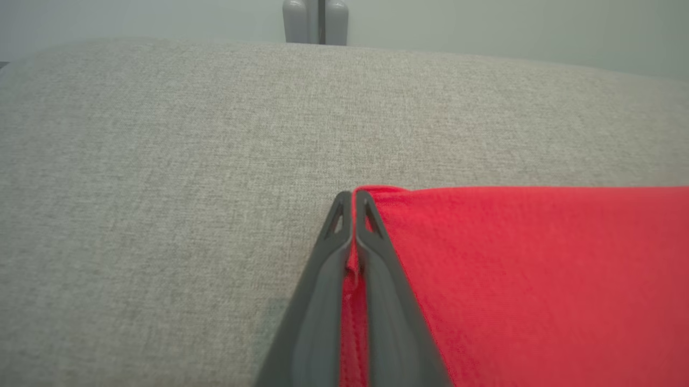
Prompt: The surface at (164, 314) to the surface at (117, 211), how far (inches)? Digits only.
Response: 1.9

Prompt: What's the range from the camera to the surface at (72, 143) (inches)? Digits only.
Response: 4.6

Prompt: From the camera's point of view, how much farther is the surface at (573, 72) than the surface at (79, 249) (inches)? Digits only.
Response: 2.9

